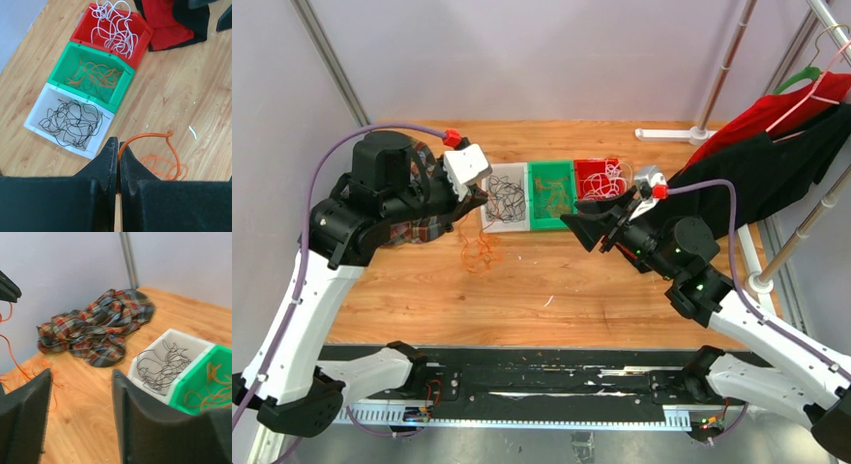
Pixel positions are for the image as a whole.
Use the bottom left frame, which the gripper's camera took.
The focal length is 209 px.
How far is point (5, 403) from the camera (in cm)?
8.4
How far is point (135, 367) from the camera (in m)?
0.50
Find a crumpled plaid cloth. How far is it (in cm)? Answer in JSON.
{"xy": [100, 331], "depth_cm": 65.0}
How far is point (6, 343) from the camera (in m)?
0.76
